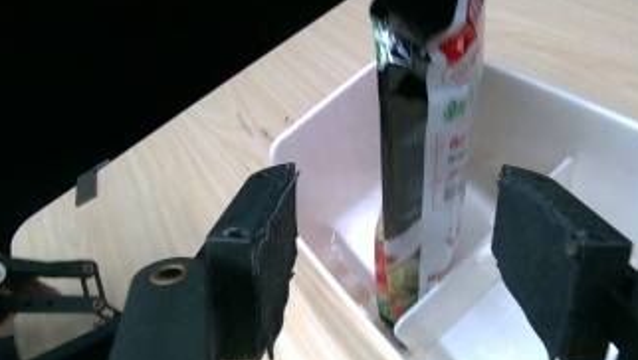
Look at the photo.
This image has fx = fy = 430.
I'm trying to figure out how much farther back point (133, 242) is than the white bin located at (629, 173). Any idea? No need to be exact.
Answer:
Estimated 20 cm.
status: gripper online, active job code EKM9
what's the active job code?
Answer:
the active job code is EKM9.
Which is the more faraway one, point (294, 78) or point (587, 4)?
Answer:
point (294, 78)
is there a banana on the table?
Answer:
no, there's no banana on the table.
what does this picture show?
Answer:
a gripper's black jaws are on either side of a shiny food-type packet standing in a white plastic bin on a wooden table.
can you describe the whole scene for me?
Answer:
a white plastic bin with dividers sits on a light wood-grain table, with a tall shiny packet standing inside it. two black gripper jaws reach in from the lower part of the view, one on each side of the packet. the area past the table's edge at the upper left is dark.
